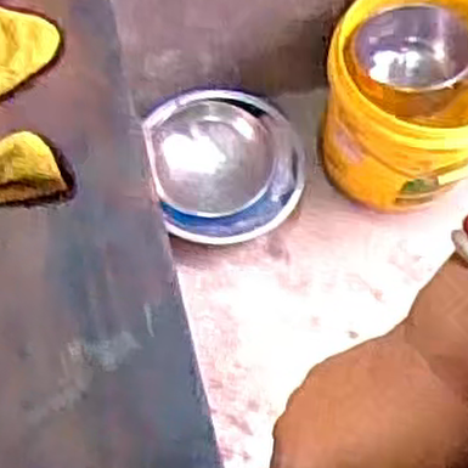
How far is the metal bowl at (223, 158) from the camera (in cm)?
137.4
